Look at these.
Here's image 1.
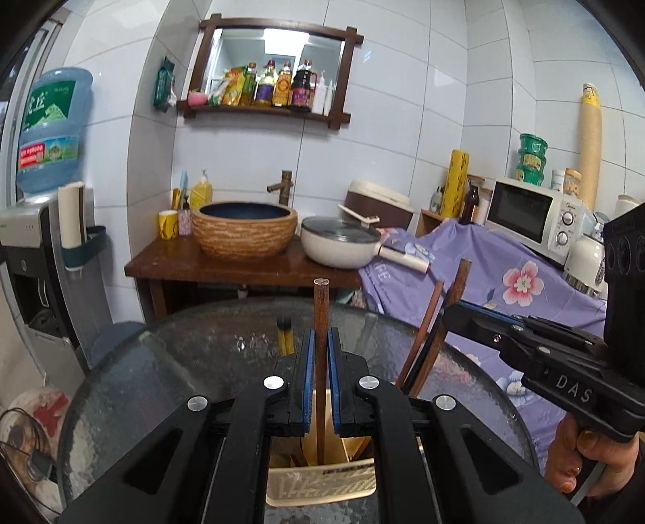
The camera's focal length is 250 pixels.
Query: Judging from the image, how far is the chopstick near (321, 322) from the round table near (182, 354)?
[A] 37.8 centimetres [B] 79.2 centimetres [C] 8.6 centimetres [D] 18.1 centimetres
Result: [A]
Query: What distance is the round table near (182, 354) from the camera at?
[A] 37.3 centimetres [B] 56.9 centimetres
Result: [A]
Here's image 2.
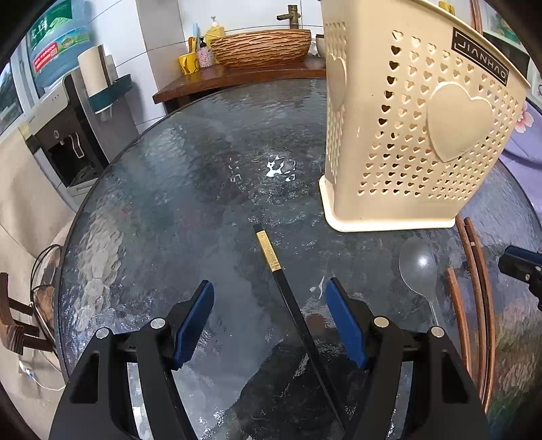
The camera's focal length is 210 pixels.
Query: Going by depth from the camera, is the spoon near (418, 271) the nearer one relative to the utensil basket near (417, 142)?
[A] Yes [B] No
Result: [B]
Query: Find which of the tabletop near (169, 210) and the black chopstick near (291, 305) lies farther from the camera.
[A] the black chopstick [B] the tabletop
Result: [B]
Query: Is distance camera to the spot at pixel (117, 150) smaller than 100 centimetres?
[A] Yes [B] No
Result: [A]
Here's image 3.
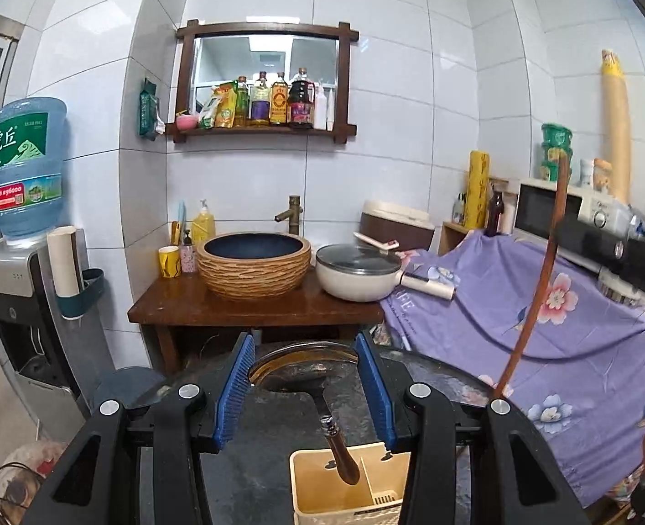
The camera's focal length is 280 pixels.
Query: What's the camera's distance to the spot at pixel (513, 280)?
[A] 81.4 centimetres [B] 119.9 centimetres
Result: [A]
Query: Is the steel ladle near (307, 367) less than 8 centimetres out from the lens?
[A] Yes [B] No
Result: [B]
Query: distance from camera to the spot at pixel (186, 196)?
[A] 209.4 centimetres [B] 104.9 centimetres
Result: [B]
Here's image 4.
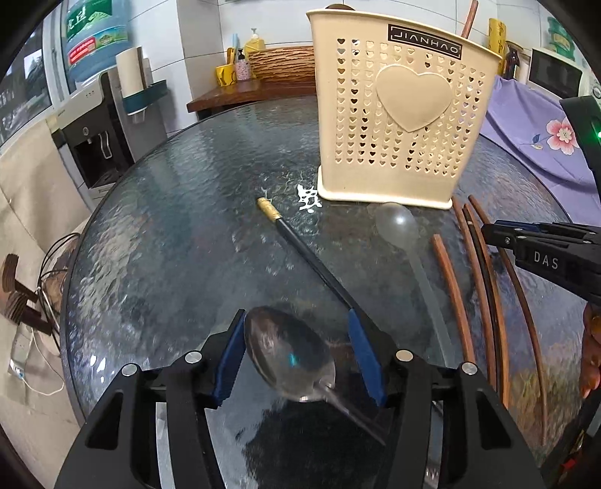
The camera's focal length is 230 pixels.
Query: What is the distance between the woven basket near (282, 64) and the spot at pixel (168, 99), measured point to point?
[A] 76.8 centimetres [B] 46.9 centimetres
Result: [B]
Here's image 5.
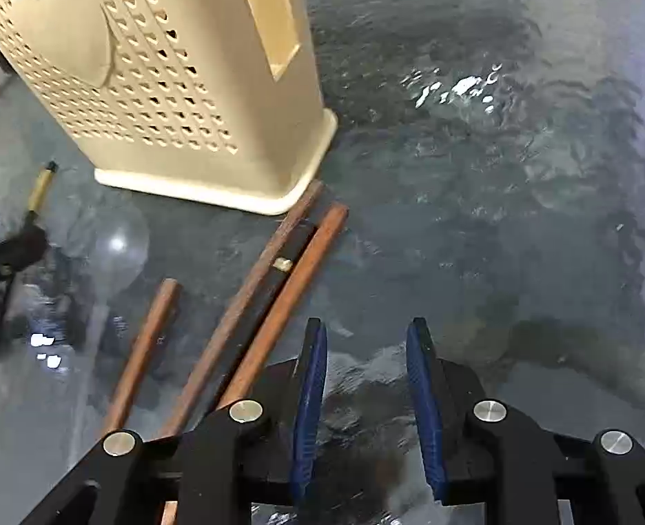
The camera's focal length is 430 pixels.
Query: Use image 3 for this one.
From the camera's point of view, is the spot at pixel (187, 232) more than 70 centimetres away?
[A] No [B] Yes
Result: [B]
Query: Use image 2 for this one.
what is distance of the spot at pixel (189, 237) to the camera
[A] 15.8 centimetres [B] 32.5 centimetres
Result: [A]
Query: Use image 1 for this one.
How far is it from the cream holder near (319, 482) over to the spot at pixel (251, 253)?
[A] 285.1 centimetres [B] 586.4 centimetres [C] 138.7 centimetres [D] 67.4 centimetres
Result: [D]
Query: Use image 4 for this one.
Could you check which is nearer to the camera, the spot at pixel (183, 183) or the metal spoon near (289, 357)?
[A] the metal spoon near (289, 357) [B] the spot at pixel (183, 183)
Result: [A]
